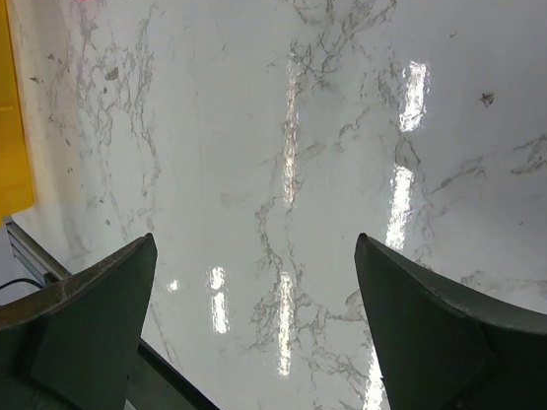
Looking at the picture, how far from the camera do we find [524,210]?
5.88 inches

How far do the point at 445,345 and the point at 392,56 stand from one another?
0.409 feet

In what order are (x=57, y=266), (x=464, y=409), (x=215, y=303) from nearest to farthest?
1. (x=464, y=409)
2. (x=215, y=303)
3. (x=57, y=266)

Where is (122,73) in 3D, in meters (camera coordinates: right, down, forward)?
(-0.124, -0.108, 0.307)

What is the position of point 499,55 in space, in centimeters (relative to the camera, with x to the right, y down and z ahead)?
(8.1, -5.4, 13.9)

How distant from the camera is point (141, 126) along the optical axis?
1.023 feet

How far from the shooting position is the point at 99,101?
1.136ft

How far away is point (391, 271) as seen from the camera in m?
0.111

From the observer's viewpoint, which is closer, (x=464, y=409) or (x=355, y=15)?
(x=464, y=409)

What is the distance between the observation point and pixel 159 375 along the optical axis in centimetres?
44.2

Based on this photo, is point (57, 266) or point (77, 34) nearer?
point (77, 34)

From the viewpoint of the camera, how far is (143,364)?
0.465 metres

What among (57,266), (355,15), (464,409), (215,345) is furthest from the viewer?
(57,266)

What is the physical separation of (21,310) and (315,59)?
0.530ft

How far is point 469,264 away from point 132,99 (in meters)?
0.269

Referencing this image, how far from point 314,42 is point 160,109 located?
5.79 inches

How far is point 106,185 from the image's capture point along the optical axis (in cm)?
38.9

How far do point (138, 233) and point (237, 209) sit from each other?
155mm

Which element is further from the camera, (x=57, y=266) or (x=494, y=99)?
(x=57, y=266)

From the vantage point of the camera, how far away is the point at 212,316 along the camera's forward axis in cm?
32.8

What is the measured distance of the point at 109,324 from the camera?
0.103 metres

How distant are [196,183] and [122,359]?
18.2cm

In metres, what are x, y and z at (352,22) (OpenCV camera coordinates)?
(0.035, -0.082, 0.170)
